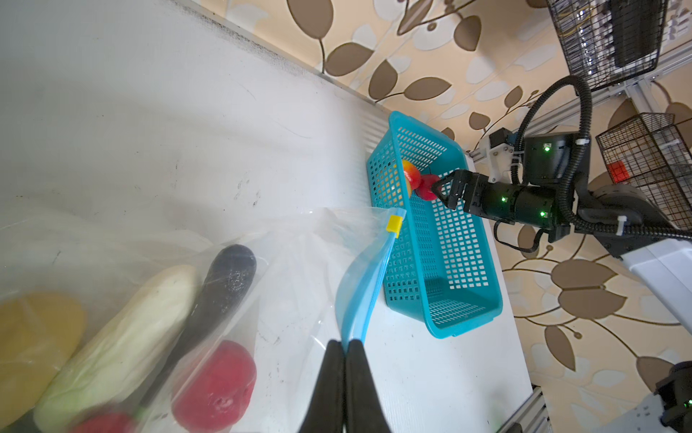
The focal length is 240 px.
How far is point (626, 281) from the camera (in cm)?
61.3
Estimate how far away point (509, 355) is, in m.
0.658
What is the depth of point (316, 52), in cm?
47.9
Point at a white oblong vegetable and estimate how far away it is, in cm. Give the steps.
Position in the image: (123, 337)
Edges: (99, 331), (146, 377)
Size in pixels = sqrt((146 - 99)^2 + (377 - 331)^2) = 66 px
Actual size: about 5.0 cm
Depth = focal length * actual size / size in pixels = 240 * 5.0 / 66 = 18.2 cm
